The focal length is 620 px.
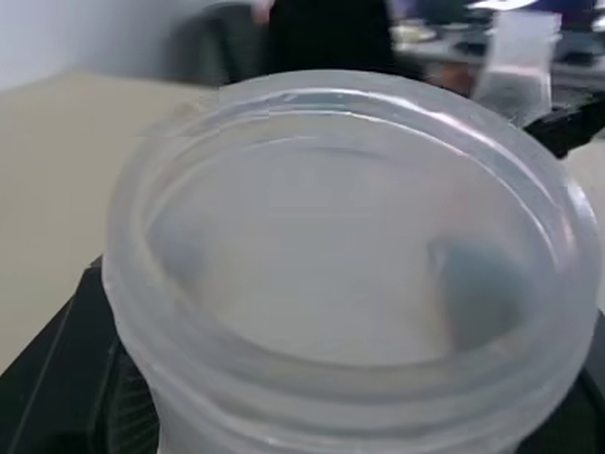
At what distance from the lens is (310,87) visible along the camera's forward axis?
78mm

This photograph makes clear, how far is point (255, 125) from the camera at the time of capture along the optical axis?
0.08m

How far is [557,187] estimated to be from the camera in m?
0.07

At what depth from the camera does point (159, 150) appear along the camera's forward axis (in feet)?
0.24

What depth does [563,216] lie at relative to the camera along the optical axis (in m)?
0.07

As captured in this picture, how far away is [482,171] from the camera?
7.3 centimetres

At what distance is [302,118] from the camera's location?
0.08 m

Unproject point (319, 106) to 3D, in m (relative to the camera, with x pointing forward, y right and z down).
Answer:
(0.078, 0.002, -0.015)

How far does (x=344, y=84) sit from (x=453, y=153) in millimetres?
16

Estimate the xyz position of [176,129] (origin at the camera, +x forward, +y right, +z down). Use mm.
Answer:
(74, -15, -12)

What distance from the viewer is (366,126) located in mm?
78

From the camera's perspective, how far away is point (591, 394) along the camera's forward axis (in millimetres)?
66

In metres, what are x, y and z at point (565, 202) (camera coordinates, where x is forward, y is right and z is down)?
(0.067, 0.028, -0.003)
